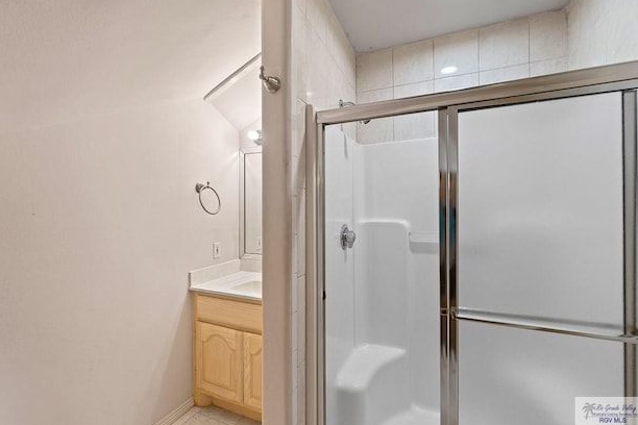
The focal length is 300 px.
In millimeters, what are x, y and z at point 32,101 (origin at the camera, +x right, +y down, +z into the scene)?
(-1081, -420, 1123)

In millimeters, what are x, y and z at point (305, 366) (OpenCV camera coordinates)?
(-55, 653, 1269)

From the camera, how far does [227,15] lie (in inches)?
50.5

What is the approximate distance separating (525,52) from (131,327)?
2.73 meters

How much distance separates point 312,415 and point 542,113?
146 centimetres

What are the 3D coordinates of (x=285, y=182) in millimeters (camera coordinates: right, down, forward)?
(-127, -112, 1120)

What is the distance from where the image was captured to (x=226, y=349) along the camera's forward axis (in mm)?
1883

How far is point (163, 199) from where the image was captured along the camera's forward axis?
72.2 inches

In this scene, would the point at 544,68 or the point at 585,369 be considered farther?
the point at 544,68

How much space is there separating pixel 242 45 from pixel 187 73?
33 cm

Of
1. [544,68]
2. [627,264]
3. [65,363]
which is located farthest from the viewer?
[544,68]

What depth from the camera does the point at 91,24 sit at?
98cm

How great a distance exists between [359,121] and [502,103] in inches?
20.8

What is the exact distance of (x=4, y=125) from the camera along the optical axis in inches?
44.7

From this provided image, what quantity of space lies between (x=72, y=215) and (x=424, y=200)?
1.82m

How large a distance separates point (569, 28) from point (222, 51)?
187cm

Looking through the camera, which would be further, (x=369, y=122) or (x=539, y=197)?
(x=369, y=122)

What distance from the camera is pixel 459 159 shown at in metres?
1.11

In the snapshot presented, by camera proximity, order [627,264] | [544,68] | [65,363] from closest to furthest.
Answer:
[627,264] < [65,363] < [544,68]

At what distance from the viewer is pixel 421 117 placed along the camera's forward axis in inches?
54.2

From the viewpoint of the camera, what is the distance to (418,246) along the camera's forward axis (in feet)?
5.84

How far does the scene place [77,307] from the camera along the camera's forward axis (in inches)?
55.6

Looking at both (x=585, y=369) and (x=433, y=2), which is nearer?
(x=585, y=369)
